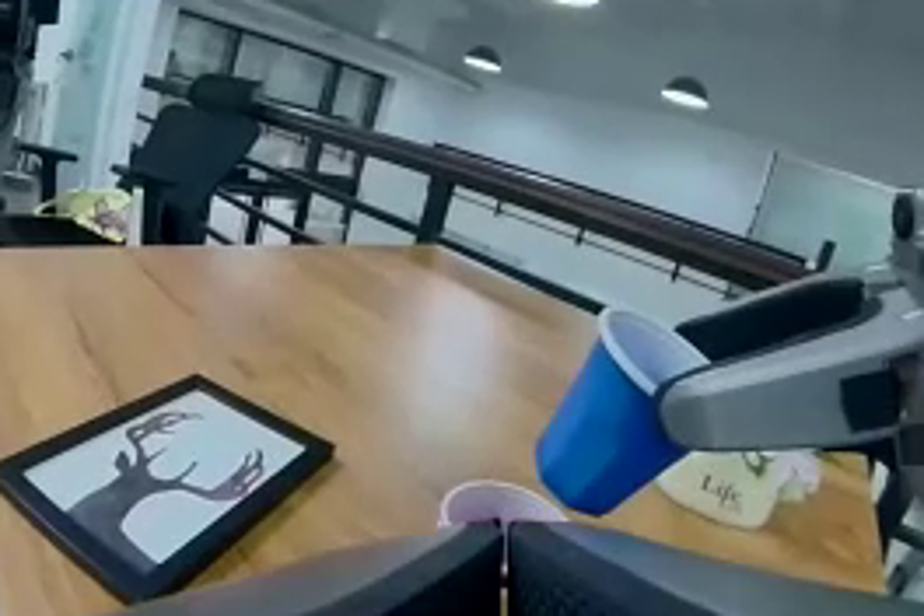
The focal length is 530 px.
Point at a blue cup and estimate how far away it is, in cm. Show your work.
Location: (607, 442)
Endpoints: (570, 394), (680, 448)
Apparent size = √((680 − 570)² + (448 − 394)²) = 123 px
True size ≈ 4.8 cm
Distance from the camera = focal length × true size / apparent size = 530 × 4.8 / 123 = 20.7 cm
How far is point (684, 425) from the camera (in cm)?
17.2
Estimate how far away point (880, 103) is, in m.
4.328
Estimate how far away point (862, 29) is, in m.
3.915
